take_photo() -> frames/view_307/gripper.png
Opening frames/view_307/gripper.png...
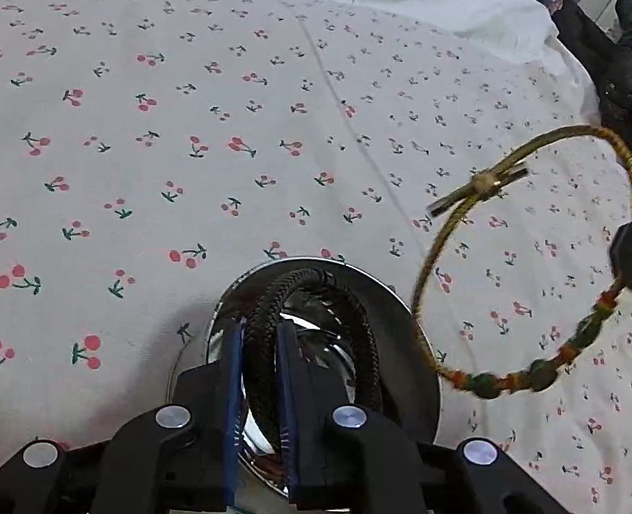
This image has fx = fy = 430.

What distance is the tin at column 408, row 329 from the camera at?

0.181 m

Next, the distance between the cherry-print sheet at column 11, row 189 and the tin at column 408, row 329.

0.190 m

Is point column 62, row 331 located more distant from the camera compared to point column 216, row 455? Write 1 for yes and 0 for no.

1

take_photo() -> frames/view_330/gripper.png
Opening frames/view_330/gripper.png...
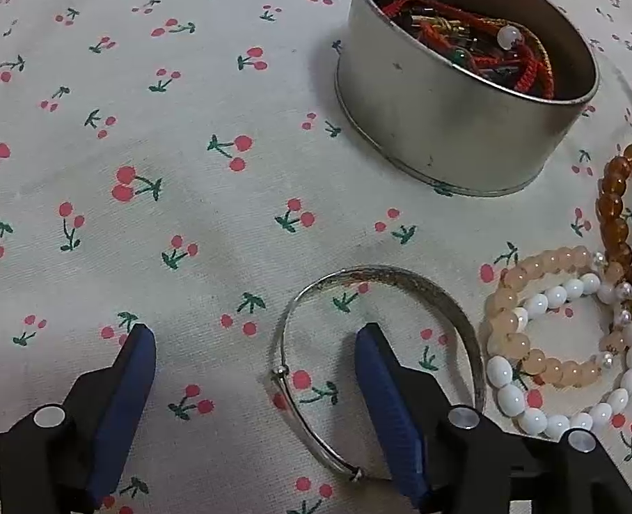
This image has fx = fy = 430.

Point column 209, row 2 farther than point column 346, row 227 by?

0.038 m

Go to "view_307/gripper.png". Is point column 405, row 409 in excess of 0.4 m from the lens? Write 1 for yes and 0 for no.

0

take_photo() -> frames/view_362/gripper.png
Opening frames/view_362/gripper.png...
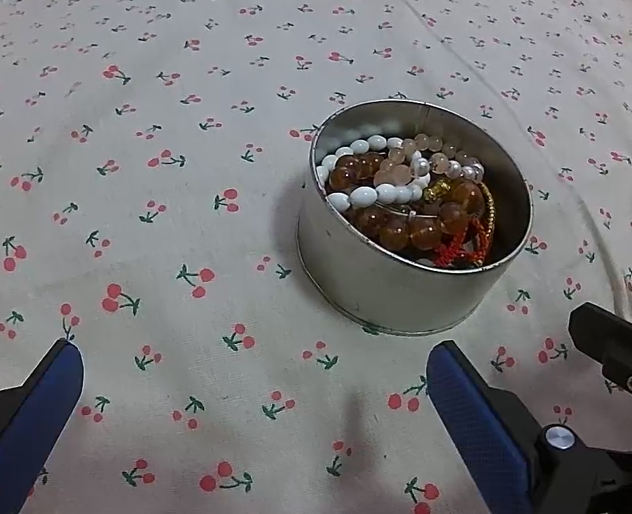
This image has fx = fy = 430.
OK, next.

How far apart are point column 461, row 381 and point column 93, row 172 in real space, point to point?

0.197 m

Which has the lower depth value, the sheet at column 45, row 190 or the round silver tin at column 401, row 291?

the round silver tin

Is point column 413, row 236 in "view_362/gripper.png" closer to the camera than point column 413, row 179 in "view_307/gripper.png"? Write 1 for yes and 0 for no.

1

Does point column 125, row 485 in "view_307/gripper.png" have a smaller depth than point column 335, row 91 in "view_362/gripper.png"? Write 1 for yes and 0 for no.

1

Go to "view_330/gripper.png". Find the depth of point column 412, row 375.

0.096 m

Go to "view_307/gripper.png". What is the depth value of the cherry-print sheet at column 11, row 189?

0.160 m

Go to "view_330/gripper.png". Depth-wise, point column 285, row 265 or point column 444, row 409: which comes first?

point column 444, row 409

